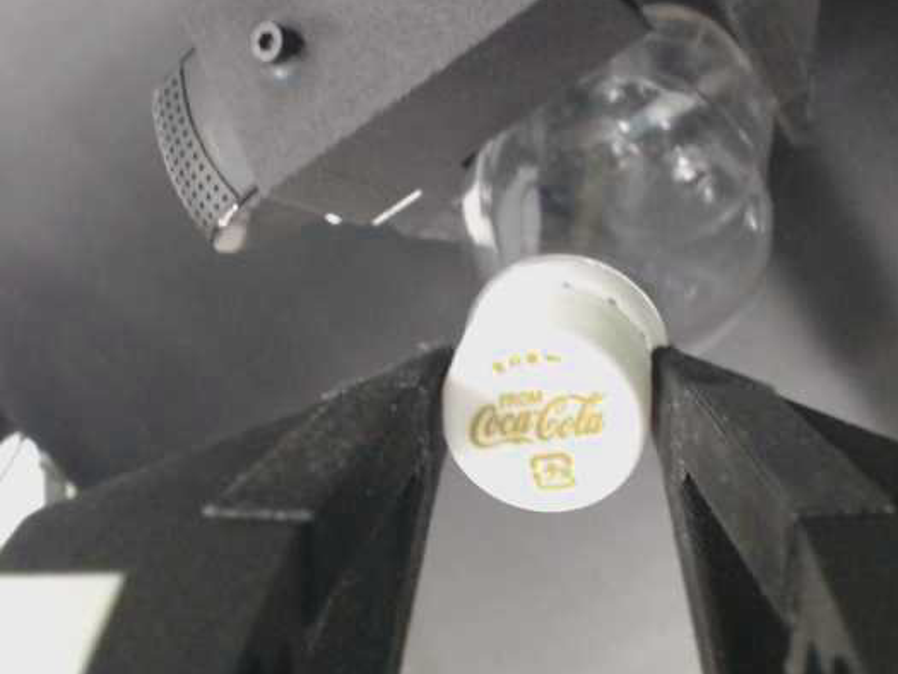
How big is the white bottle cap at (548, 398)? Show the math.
True size ≈ 4.2 cm
Opposite edges: (521, 509), (584, 256)
Size in the image = √((584 − 521)² + (509 − 256)²) = 261 px
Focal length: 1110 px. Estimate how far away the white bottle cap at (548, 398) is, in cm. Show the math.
Distance = focal length × true size / size in the image = 1110 × 4.2 / 261 = 17.9 cm
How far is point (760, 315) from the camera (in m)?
0.342
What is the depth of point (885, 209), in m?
0.321
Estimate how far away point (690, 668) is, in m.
0.396
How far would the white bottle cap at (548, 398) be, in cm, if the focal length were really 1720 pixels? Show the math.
Distance = focal length × true size / size in the image = 1720 × 4.2 / 261 = 27.7 cm
